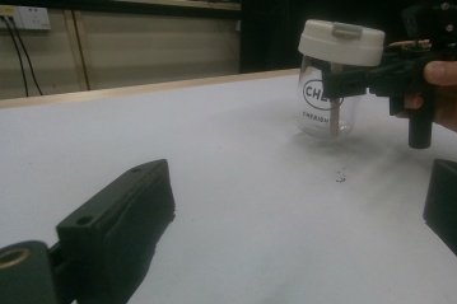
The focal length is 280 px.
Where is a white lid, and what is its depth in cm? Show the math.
Pixel: (337, 42)
Opposite edges: (301, 36), (382, 50)
Span in pixels = √((382 − 301)² + (50 − 36)²) = 82 px
True span ≈ 7.7 cm
Depth = focal length × true span / span in pixels = 280 × 7.7 / 82 = 26.3 cm
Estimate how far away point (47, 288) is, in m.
0.047
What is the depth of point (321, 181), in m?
0.266
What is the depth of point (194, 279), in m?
0.161
